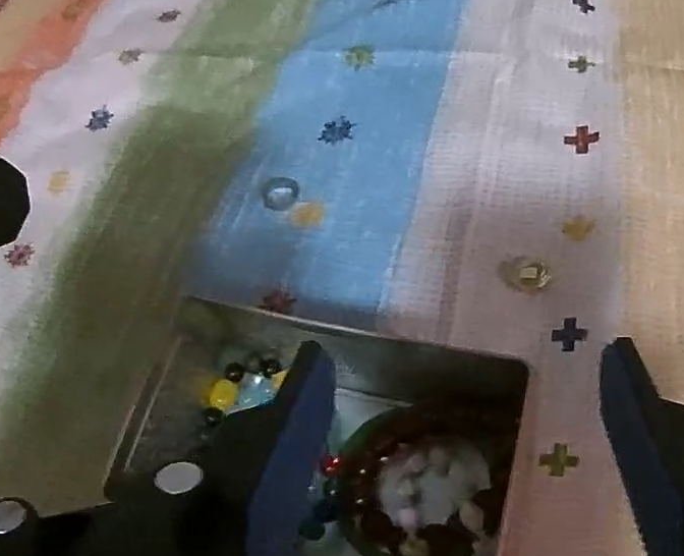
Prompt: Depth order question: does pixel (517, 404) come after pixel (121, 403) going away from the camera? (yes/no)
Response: no

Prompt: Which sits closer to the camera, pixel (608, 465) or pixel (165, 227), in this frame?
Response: pixel (608, 465)

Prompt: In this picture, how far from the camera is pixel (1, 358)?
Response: approximately 33.2 cm

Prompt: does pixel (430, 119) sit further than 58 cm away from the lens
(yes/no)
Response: no

